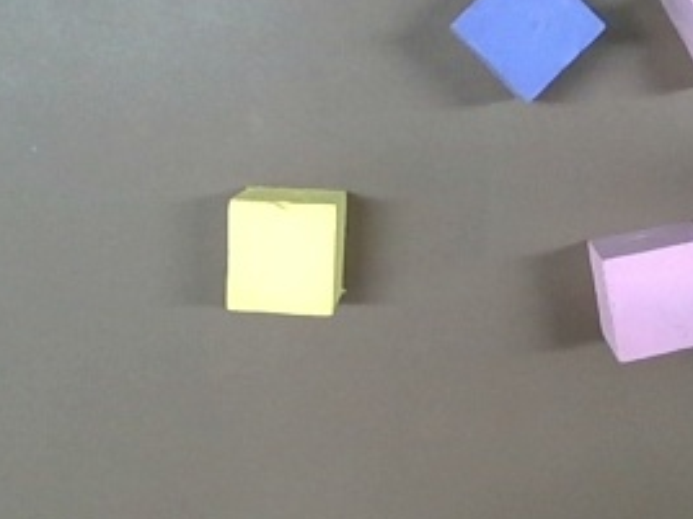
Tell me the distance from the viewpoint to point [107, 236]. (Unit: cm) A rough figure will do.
62

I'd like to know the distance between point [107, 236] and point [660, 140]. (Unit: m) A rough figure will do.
0.34

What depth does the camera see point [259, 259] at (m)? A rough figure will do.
0.56

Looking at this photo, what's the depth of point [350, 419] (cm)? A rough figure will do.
63

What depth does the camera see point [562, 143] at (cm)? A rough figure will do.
59

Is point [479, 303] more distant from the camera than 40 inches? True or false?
False.

